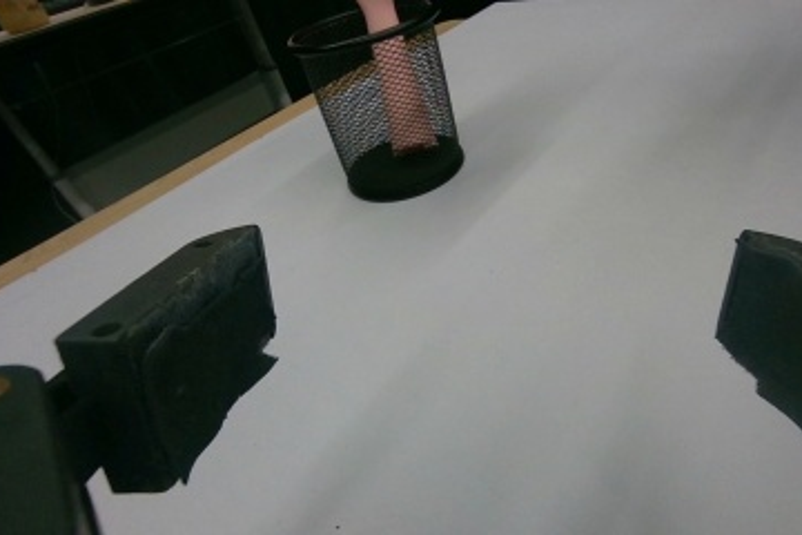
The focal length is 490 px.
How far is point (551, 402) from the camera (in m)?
0.18
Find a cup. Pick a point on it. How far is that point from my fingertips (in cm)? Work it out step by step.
Where the fingertips would meet: at (504, 276), depth: about 11.2 cm
Cup: at (382, 108), depth: about 28.0 cm
Ahead = object depth - fingertip depth = 28.0 - 11.2 = 16.8 cm
Right of the fingertips: about -5.6 cm
Down from the fingertips: about -9.4 cm
Distance = sqrt(ahead^2 + right^2 + down^2) = sqrt(16.8^2 + (-5.6)^2 + (-9.4)^2) = 20.0 cm
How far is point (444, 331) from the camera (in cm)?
21.7
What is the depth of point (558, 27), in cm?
53.6
